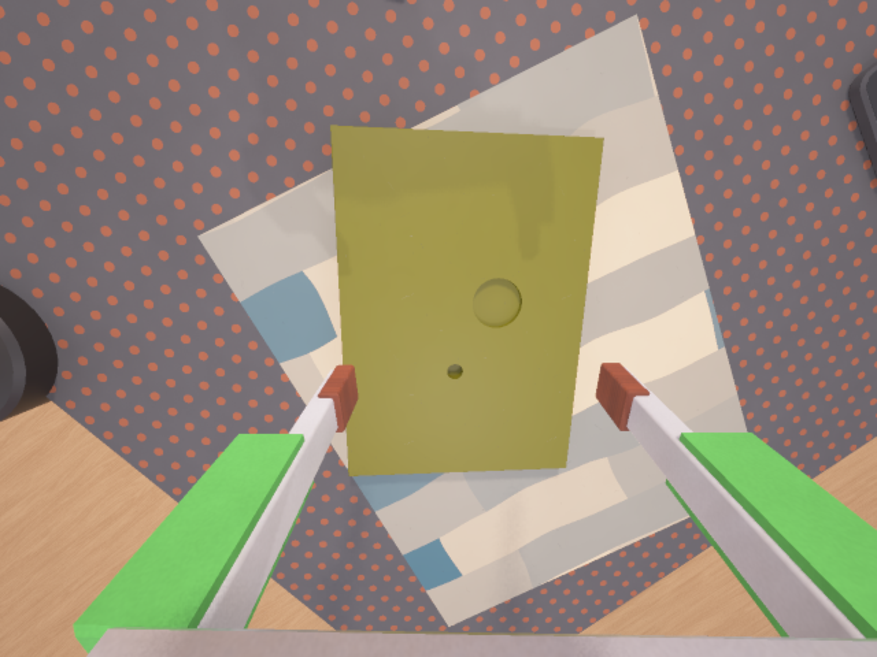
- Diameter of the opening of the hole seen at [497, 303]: 0.03 metres
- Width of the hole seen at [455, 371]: 0.01 metres
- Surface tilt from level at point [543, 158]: 0°
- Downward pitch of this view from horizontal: 76°
